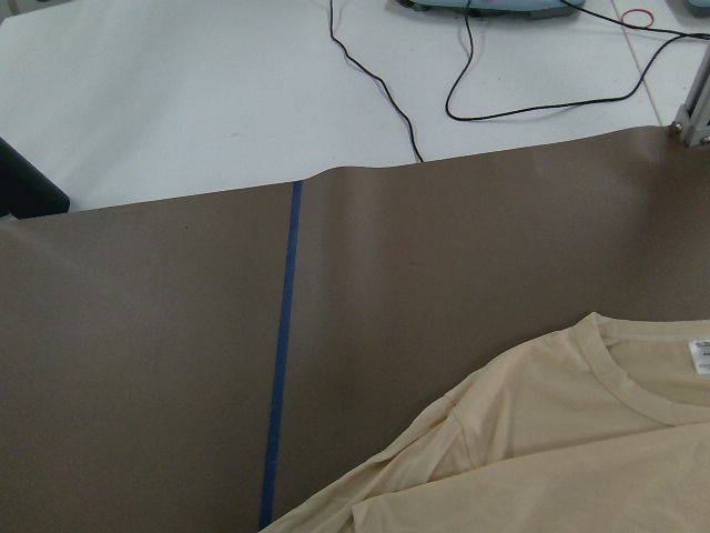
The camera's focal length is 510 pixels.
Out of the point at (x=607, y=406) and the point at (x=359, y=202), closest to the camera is the point at (x=607, y=406).
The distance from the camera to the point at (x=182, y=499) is 40.8 cm.
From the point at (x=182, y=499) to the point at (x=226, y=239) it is 24.7 cm.
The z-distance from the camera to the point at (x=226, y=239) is 53.3 cm.
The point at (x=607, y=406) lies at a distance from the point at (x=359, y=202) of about 28.3 cm.
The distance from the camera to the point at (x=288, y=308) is 47.4 cm.
